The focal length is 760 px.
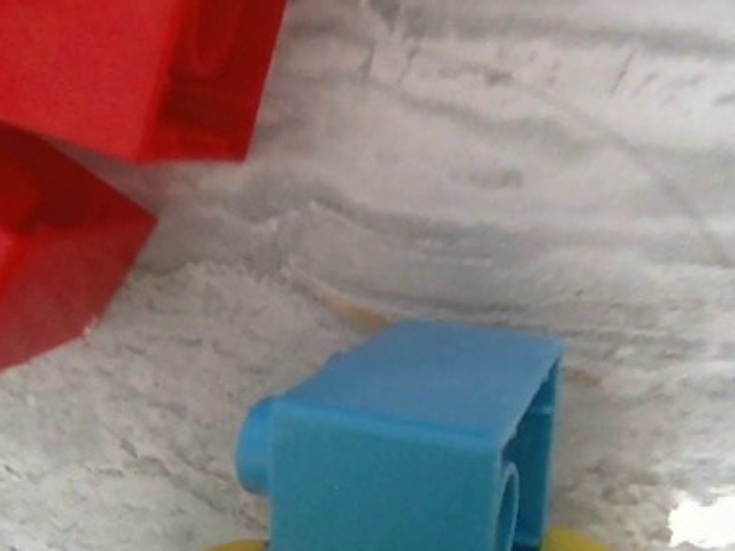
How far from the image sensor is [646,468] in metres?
0.097

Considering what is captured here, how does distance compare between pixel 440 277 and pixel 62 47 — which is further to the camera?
pixel 440 277

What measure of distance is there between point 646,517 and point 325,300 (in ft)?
0.168

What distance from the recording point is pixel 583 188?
0.094 m

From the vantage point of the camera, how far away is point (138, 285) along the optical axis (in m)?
0.104

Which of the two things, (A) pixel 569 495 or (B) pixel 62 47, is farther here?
(A) pixel 569 495

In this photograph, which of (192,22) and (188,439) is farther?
(188,439)

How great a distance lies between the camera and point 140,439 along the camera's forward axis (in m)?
0.107

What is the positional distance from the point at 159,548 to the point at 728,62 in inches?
3.92

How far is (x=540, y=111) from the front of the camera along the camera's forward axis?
0.093m

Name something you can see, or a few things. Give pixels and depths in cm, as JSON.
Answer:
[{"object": "light blue lego", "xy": [399, 509], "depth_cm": 6.0}]

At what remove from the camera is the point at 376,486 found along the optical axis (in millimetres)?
61

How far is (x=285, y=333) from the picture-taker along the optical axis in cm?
10.2

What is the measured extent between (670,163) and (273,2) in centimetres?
5.2

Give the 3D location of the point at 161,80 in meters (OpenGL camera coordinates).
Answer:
(-0.018, 0.017, -0.068)

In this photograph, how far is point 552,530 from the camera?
0.291ft

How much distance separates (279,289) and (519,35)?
0.144 ft

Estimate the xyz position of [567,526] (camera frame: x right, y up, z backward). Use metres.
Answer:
(0.027, -0.034, -0.100)
